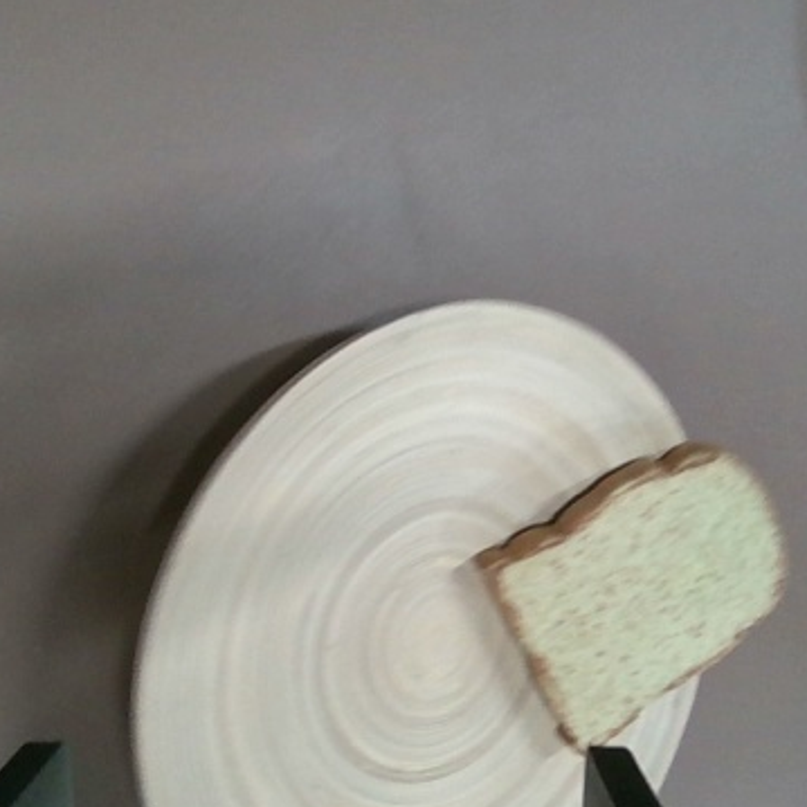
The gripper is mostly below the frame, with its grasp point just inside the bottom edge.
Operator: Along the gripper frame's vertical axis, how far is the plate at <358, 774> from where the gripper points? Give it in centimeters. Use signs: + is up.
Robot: -9.2
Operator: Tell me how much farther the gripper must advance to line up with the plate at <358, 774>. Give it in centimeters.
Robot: 21.3
